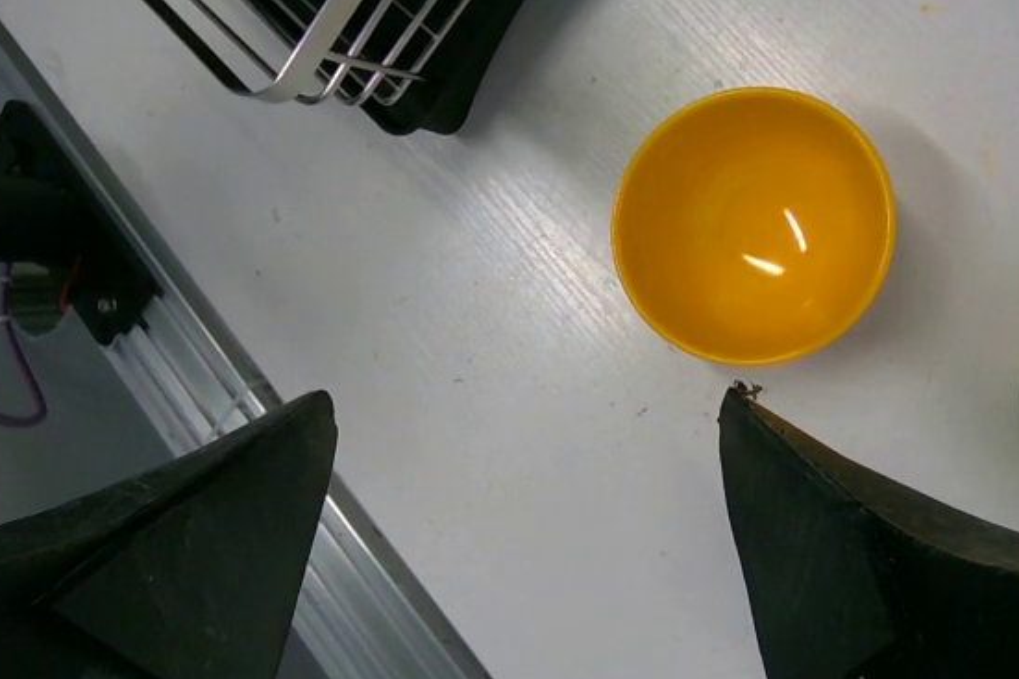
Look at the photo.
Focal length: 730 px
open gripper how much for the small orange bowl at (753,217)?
0.111 m.
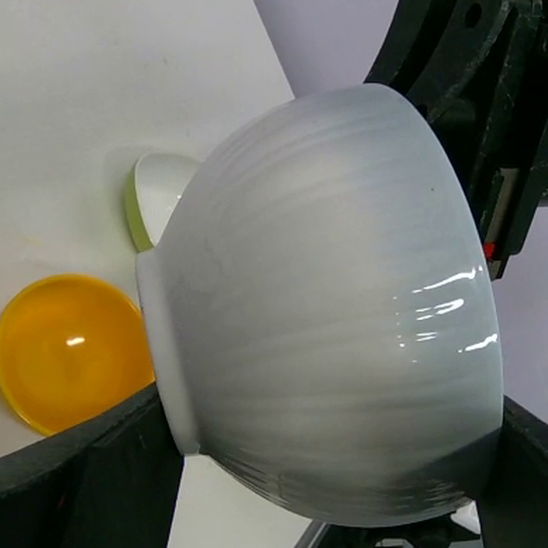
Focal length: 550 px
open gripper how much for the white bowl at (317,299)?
0.070 m.
